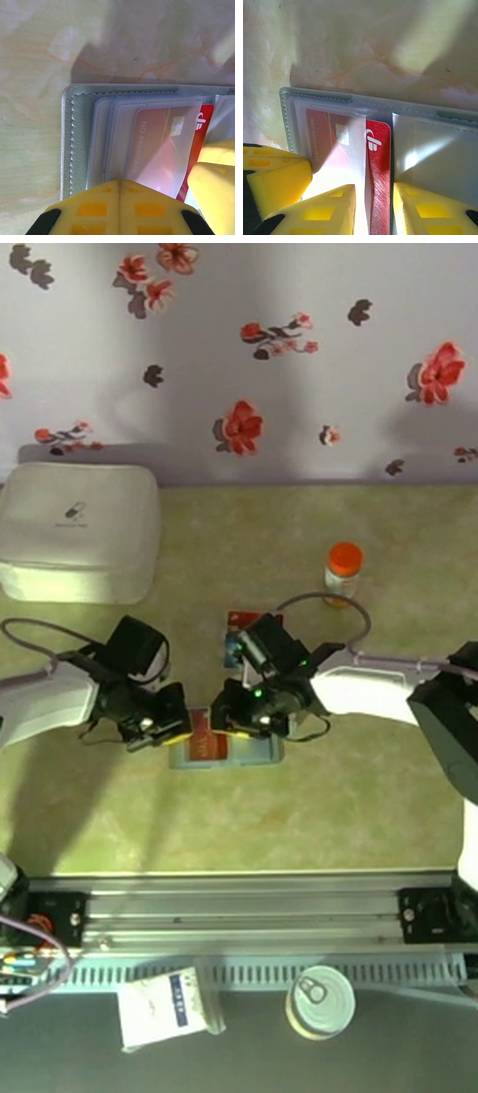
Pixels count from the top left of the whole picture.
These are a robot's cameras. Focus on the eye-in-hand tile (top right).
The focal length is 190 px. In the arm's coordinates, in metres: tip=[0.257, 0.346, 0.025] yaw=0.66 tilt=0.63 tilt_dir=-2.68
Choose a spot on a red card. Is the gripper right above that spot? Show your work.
Red card: pixel (377, 161)
Where the gripper would land: (379, 188)
Gap right in the image ≈ 0.000 m
Gap up in the image ≈ 0.015 m
Image right, in the arm's axes = (cos(yaw), sin(yaw)) = (cos(0.66), sin(0.66)) = (0.790, 0.613)
Image up, in the arm's axes = (-sin(yaw), cos(yaw)) = (-0.613, 0.790)
Move = gap right × image right + gap up × image up = 0.000 × (0.790, 0.613) + 0.015 × (-0.613, 0.790) = (-0.009, 0.012) m
New position = tip + move = (0.257, 0.346) + (-0.009, 0.012) = (0.248, 0.358) m
Length of the move = √((-0.009)² + 0.012²) = 0.015 m
Lined up (within 0.02 m)? 0.015 < 0.02, so yes
